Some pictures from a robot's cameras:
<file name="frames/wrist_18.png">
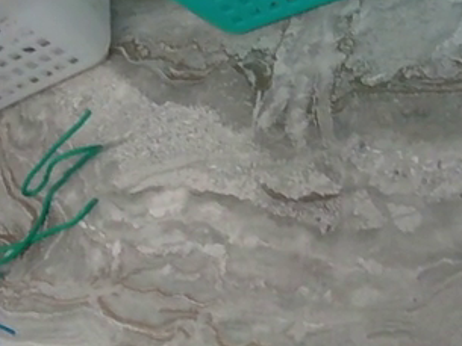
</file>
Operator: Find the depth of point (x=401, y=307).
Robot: 23.7 centimeters
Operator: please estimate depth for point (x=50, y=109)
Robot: 39.3 centimeters
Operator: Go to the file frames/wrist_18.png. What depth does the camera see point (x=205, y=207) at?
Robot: 30.2 centimeters
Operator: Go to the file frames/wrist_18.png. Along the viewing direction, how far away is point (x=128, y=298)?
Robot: 30.0 centimeters
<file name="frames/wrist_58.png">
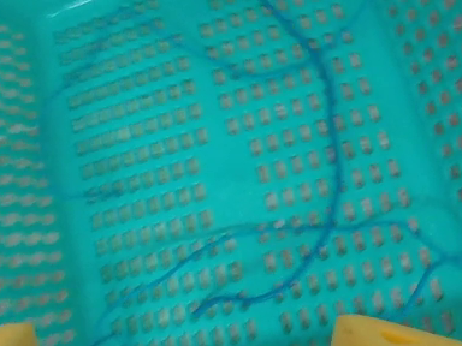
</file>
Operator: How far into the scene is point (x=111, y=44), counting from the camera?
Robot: 28.0 centimeters
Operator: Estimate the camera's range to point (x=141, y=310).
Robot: 25.1 centimeters
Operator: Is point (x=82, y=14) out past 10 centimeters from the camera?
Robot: yep
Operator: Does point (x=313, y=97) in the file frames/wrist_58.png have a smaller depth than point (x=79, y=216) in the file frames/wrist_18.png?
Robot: yep
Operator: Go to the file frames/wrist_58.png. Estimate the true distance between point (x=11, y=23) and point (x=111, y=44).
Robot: 6.0 centimeters
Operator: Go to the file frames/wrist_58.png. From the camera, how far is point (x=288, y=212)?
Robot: 24.8 centimeters
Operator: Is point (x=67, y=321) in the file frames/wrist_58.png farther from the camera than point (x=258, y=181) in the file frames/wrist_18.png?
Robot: nope
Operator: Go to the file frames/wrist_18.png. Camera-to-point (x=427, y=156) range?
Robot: 26.1 centimeters
